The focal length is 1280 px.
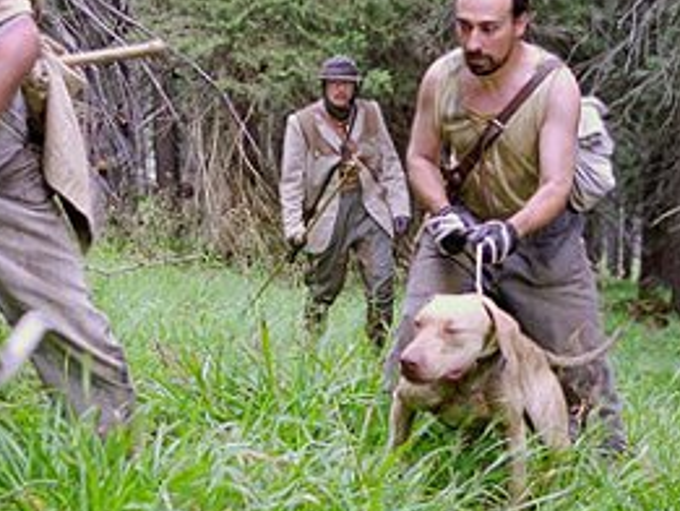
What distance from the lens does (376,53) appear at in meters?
14.2

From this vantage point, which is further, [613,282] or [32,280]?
[613,282]

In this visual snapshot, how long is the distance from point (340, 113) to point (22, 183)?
187 inches

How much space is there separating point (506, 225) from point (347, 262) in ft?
11.2

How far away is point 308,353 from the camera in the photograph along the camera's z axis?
615cm

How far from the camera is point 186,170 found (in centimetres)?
1416

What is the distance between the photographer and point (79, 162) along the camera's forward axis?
4268mm

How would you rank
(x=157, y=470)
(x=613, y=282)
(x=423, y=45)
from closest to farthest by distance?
(x=157, y=470), (x=423, y=45), (x=613, y=282)

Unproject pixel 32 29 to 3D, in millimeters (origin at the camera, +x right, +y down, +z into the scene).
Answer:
(-929, -685, 3789)

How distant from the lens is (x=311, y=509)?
436cm

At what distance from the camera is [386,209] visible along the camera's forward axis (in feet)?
28.7

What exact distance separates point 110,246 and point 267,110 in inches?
129

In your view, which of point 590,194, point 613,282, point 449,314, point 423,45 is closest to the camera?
point 449,314

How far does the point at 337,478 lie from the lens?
4617 mm

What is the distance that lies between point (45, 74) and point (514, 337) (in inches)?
83.0

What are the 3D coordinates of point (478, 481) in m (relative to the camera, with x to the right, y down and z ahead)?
(0.51, 0.85, 5.06)

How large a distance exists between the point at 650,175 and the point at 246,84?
5761 mm

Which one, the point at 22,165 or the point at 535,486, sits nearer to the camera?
the point at 22,165

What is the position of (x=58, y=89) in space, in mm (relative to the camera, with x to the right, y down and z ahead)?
(-943, -556, 4221)

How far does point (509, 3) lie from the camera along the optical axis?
547cm

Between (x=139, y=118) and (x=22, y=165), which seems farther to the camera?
(x=139, y=118)

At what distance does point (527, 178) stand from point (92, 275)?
138 inches

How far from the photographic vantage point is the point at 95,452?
4.03 m
